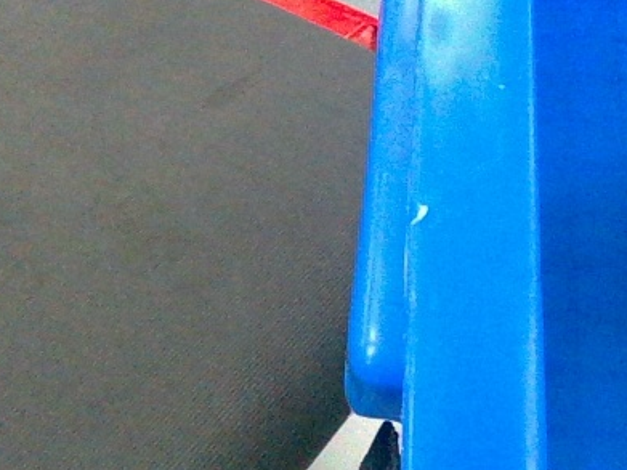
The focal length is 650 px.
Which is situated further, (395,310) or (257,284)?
(257,284)

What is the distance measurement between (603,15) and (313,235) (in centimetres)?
18.1

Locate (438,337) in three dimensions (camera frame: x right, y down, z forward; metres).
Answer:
(0.013, 0.011, 0.068)

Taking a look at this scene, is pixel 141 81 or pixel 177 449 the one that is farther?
pixel 141 81

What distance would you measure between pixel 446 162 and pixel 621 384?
0.608 feet

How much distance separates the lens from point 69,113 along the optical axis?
43.6 centimetres

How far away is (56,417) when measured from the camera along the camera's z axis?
0.996ft

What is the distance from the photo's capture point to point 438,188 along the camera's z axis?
0.074 m

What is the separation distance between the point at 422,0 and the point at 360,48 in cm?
38.6

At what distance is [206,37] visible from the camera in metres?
0.475

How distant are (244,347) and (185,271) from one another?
0.184ft

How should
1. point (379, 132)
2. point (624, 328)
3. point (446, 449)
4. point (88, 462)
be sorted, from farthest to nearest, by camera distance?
point (88, 462) → point (624, 328) → point (379, 132) → point (446, 449)

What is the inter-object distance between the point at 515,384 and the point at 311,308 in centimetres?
27.7

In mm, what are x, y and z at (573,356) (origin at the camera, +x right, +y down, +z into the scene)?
(96, 45, 229)

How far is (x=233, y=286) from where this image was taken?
0.348 metres

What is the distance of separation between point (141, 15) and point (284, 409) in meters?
0.321

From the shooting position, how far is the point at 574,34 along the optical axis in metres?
0.274

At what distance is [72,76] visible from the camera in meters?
0.457

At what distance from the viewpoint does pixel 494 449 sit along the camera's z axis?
0.063 m

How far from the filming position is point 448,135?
0.076 metres

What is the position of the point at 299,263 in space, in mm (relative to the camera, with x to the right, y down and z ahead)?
(-7, 16, 356)

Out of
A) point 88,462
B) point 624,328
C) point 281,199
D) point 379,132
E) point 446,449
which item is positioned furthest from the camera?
point 281,199

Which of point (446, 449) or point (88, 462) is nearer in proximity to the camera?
point (446, 449)
